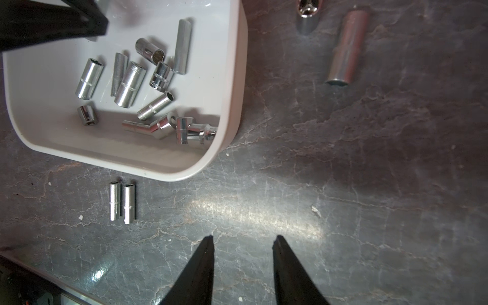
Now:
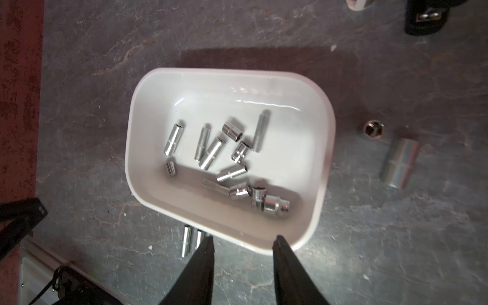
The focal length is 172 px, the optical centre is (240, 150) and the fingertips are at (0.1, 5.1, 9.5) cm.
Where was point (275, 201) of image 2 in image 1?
[200, 128]
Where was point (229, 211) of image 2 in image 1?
[154, 153]
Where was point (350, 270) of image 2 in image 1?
[296, 204]
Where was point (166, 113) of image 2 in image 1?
[75, 45]
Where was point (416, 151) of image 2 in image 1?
[364, 28]
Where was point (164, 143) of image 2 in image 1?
[76, 83]
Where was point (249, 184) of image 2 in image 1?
[175, 116]
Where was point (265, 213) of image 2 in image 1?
[192, 146]
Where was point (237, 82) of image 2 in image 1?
out of view
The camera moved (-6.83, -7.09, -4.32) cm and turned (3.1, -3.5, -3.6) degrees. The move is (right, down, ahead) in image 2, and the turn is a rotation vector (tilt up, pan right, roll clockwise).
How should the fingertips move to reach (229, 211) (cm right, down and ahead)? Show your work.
Match in image 1: (154, 153)
Lens distortion: small
Without the rotation = (154, 153) rotated by (-3.1, 3.5, 3.6) degrees = (166, 157)
Parallax in x = 166 - 229 = -63 px
Pixels from centre = 166 - 240 = -74 px
Depth = (focal length · move right - pixels from centre · move ahead) / parallax = (172 · (-6.83) - (-74) · (-4.32)) / (-63) = (-1174.76 - 319.68) / (-63) = -1494.44 / (-63) = 23.7 cm
Right of the camera ≈ -1.6 cm
Down from the camera ≈ 7.8 cm
Offset = (right, down, depth) - fingertips = (-1.6, 7.8, 23.7) - (0.1, 5.1, 9.5) = (-1.7, 2.7, 14.2) cm
If I closed now, would that point be between the fingertips? no
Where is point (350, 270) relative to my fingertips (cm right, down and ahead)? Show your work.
Match in image 1: (296, 204)
Lens distortion: small, but non-square pixels can throw off triangulation
Depth by eye ≈ 20.0 cm
Right of the camera ≈ 12.8 cm
Down from the camera ≈ 13.1 cm
Offset = (right, down, depth) - fingertips = (12.8, 13.1, 20.0) - (0.1, 5.1, 9.5) = (12.7, 8.0, 10.5) cm
If I closed now, would that point be between the fingertips? no
